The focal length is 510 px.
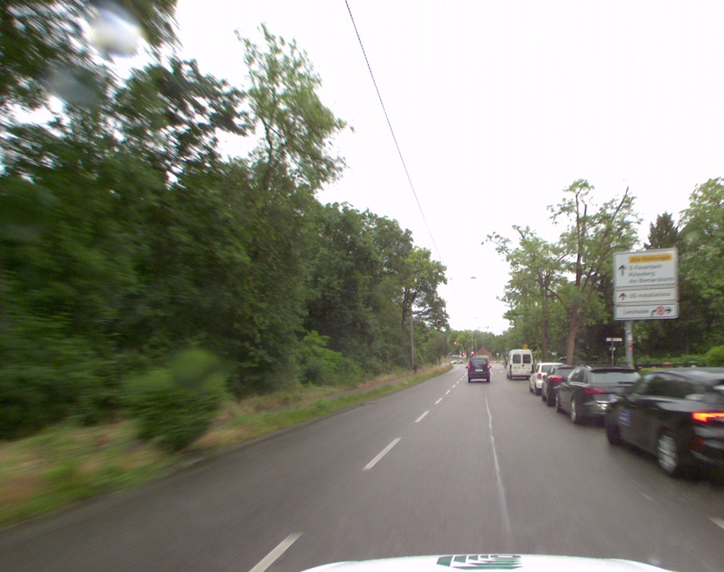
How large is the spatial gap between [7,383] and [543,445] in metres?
11.8

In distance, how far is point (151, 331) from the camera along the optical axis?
21675 millimetres

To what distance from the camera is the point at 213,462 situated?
31.6 ft

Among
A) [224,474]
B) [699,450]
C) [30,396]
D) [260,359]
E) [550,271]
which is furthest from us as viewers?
[550,271]

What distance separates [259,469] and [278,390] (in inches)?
860

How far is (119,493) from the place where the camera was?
7360 mm

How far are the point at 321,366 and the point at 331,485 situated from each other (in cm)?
2955

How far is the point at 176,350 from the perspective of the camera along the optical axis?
804 inches

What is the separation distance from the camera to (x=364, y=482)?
6492mm

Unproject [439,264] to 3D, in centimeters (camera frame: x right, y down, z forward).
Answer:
(1157, -307, 7441)

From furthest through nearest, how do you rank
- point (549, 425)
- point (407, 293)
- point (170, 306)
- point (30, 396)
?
point (407, 293)
point (170, 306)
point (30, 396)
point (549, 425)

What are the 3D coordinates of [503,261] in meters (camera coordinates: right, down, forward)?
(11.00, -1.95, 38.90)

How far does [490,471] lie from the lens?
21.7 feet

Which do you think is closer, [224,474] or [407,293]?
[224,474]

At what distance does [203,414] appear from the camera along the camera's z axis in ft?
31.3

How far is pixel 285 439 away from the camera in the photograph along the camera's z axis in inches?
448

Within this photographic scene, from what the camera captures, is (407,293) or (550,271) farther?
(407,293)

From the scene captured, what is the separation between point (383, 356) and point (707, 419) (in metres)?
57.9

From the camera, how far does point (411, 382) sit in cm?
3831

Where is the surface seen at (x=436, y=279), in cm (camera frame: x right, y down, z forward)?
(1113, -85, 7513)

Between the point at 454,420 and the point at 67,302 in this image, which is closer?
the point at 454,420

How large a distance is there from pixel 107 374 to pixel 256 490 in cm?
1343

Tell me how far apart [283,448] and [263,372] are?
15.7 m
